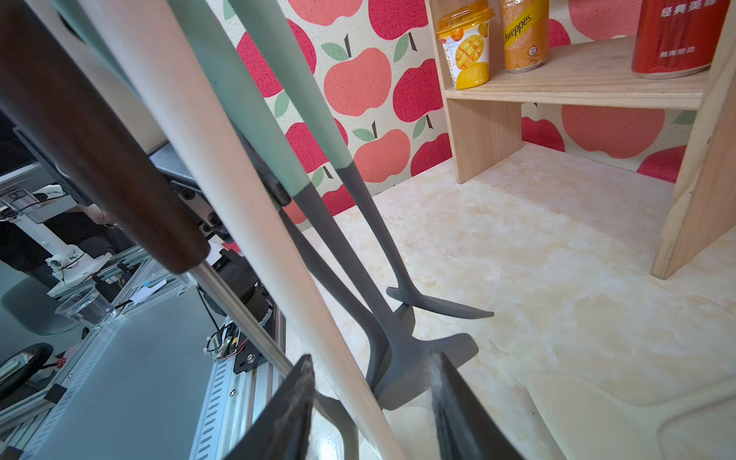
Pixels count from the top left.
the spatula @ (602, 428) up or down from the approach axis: down
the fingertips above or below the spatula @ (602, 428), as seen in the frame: above
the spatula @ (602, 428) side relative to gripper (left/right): right
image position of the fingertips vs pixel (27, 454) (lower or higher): higher
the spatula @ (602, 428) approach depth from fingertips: 0.076 m
